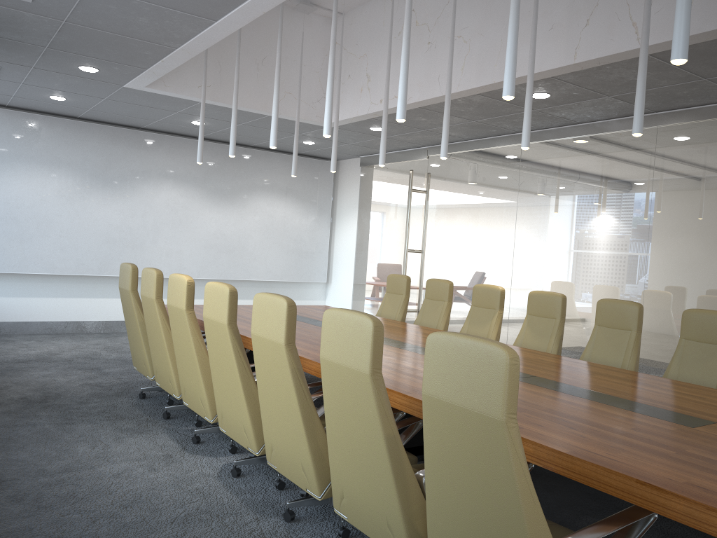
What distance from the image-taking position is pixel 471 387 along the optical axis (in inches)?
88.2

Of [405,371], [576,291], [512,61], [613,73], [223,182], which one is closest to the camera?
[512,61]

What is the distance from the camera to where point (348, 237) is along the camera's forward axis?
40.7 ft

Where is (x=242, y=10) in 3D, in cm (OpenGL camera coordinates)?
(-90, 201, -484)

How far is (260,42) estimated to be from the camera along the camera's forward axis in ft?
27.5

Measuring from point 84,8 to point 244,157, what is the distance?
6514 millimetres

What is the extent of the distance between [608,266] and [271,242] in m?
6.47

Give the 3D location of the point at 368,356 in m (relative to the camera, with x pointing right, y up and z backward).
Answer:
(0.05, -0.39, -2.77)

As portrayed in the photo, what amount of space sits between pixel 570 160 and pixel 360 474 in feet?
20.7

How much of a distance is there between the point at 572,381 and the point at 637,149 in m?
4.23

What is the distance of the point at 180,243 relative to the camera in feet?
36.0

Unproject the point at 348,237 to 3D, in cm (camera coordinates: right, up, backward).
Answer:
(-20, 64, -1242)

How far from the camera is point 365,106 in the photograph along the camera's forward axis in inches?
325

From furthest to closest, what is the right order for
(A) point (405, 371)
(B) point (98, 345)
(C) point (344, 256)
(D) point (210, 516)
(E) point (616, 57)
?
1. (C) point (344, 256)
2. (B) point (98, 345)
3. (E) point (616, 57)
4. (A) point (405, 371)
5. (D) point (210, 516)

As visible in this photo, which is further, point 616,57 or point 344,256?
point 344,256

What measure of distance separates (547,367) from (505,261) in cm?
437

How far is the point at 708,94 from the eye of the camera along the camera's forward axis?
248 inches

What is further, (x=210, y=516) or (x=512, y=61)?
(x=210, y=516)

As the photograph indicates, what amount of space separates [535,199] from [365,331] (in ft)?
21.0

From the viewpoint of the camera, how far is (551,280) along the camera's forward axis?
27.3ft

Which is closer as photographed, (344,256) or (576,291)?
(576,291)

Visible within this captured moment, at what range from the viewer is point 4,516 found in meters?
3.63

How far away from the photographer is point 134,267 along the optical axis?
19.9ft
